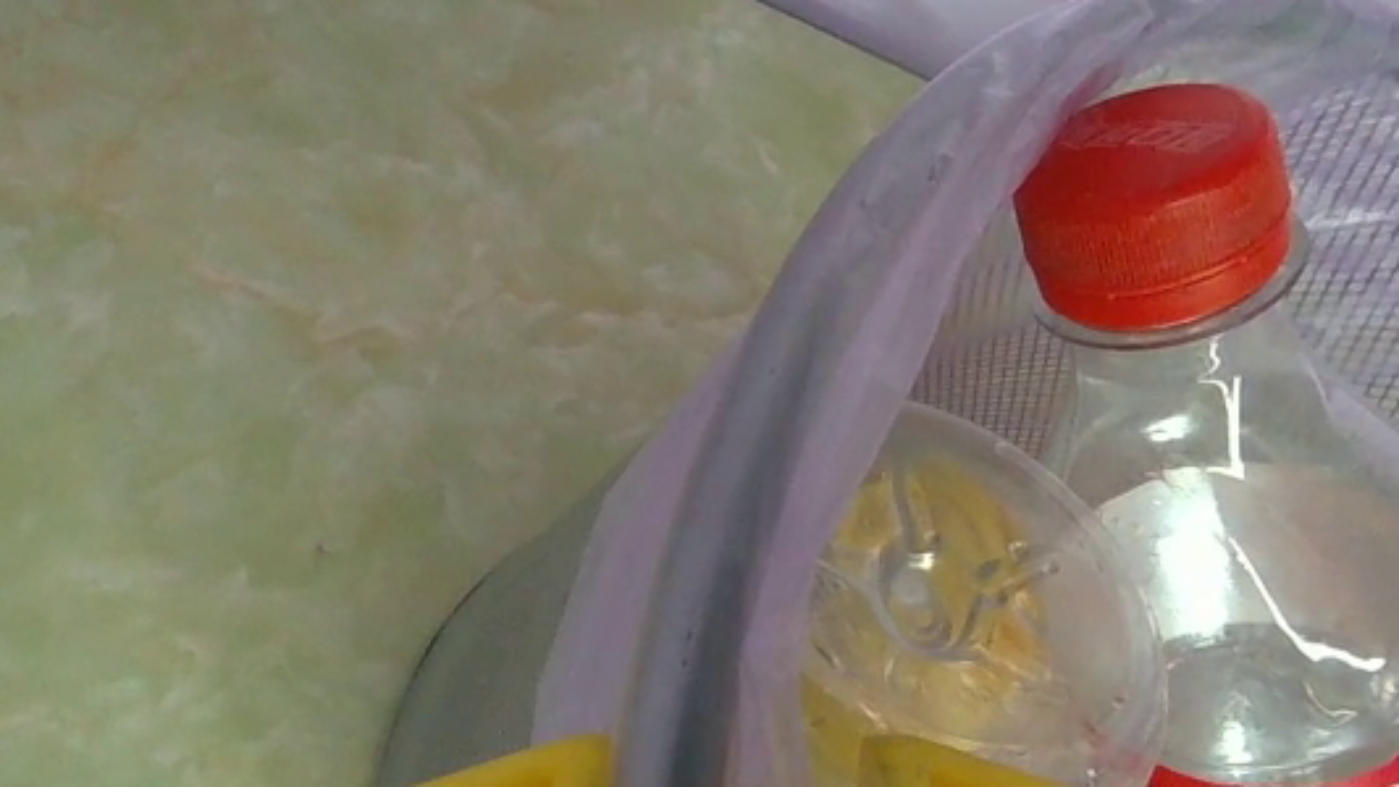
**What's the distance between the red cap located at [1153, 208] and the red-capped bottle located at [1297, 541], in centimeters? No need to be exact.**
5 centimeters

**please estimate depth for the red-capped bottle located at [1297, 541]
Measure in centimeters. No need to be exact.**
13 centimeters

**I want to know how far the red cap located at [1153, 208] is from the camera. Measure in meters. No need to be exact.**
0.11 meters

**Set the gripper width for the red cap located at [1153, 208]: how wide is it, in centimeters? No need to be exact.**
3 centimeters

